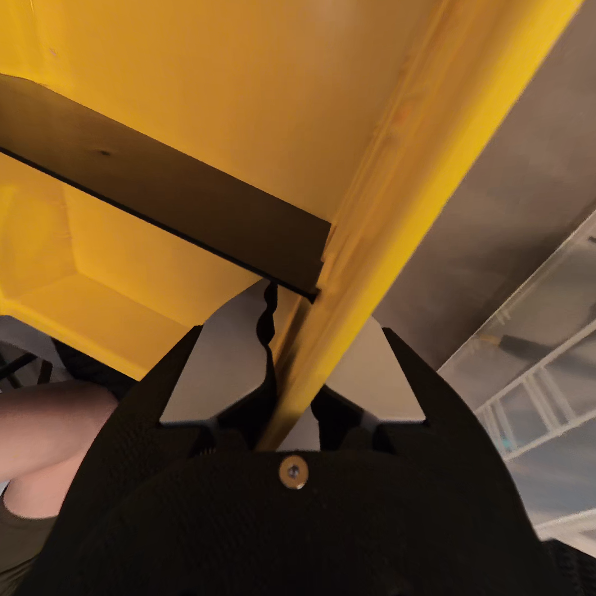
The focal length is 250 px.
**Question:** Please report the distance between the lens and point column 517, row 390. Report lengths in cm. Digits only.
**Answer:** 10

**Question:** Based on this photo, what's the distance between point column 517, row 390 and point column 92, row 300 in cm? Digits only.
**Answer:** 27

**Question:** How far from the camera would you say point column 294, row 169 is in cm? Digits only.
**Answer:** 13

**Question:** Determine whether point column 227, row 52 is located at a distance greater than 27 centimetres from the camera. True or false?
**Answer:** false

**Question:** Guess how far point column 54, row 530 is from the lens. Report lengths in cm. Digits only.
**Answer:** 5

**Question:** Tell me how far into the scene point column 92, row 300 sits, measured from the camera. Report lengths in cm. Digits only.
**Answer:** 20

